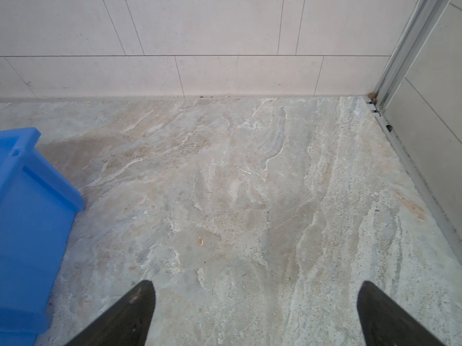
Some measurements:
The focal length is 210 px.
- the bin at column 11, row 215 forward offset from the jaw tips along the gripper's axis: 10.0 centimeters.
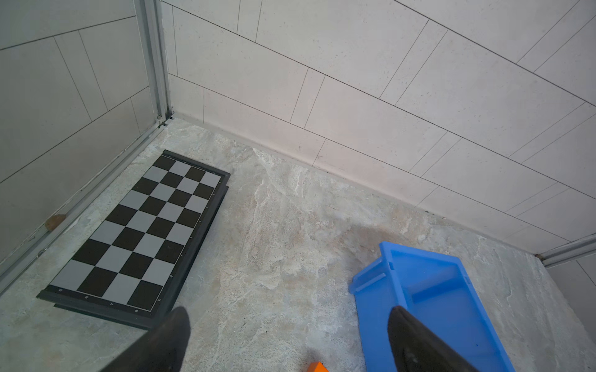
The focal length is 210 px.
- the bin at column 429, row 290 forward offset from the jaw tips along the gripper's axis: 19.5 centimeters.
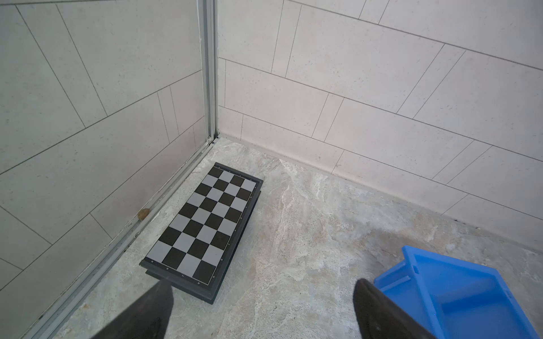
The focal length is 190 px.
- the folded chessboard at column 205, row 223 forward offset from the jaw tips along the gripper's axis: 20.4 centimeters.
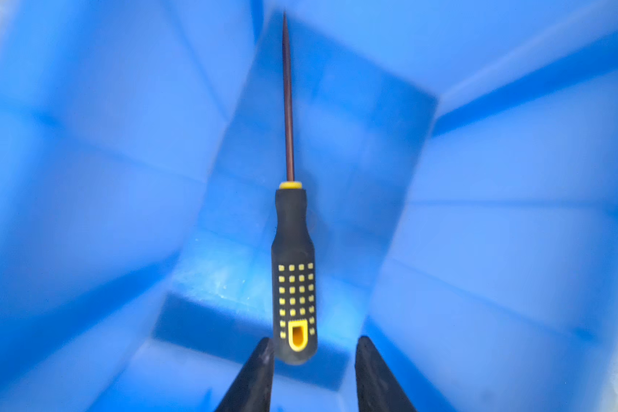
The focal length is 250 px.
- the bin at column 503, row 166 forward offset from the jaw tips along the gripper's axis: 4.0 centimeters.
